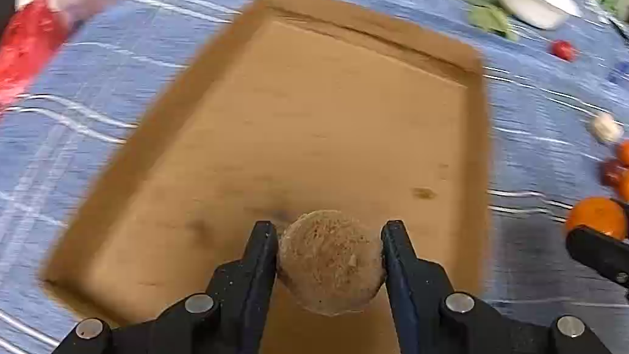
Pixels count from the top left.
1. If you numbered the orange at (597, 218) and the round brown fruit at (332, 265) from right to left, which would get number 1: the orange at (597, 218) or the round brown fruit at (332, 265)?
the orange
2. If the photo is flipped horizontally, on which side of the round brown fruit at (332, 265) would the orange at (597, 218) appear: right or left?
left
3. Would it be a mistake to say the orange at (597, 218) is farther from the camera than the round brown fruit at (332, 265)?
no
